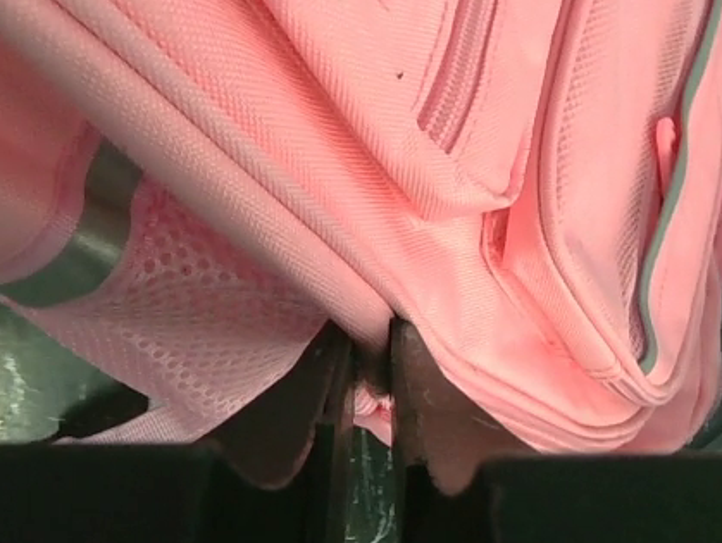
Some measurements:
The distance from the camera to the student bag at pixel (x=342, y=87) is 12 cm.
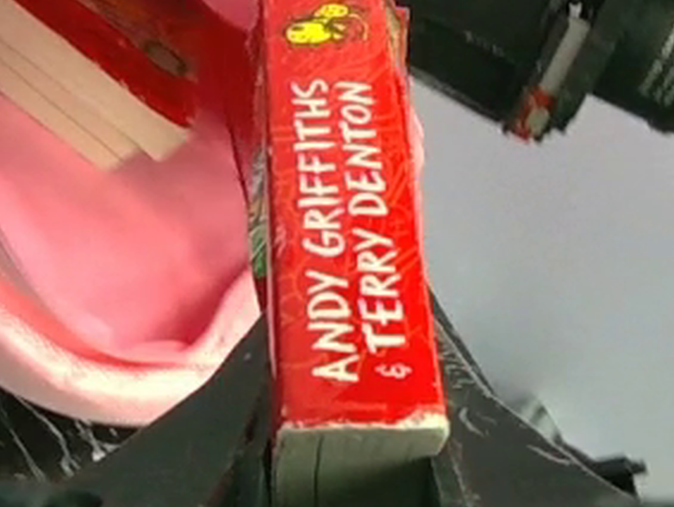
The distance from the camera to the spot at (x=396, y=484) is 9 cm.
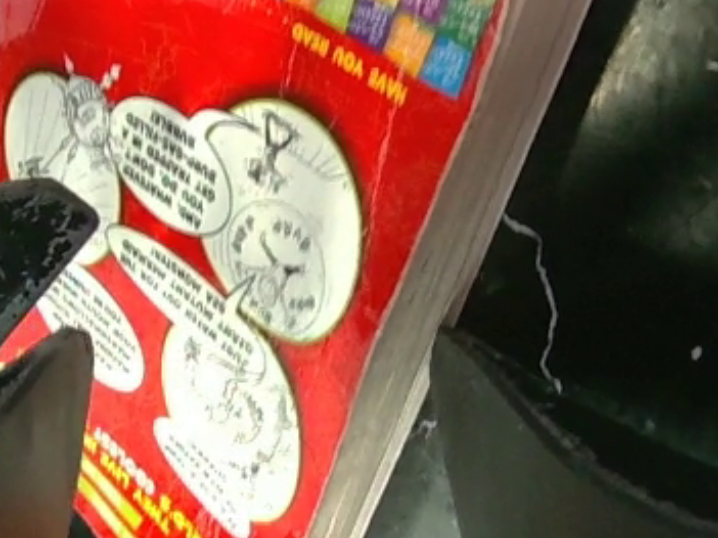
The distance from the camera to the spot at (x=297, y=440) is 16 cm.
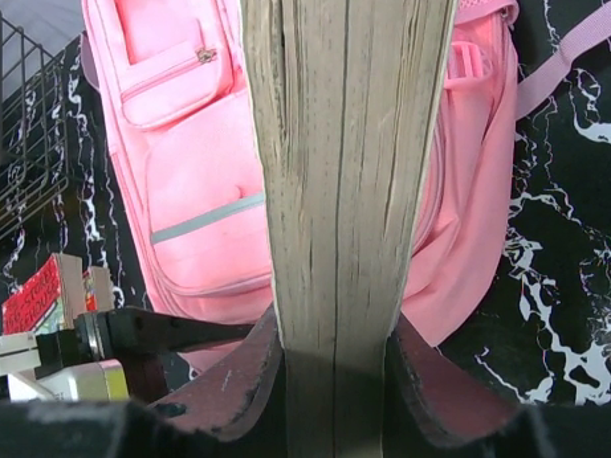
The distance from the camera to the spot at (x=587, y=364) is 31 cm.
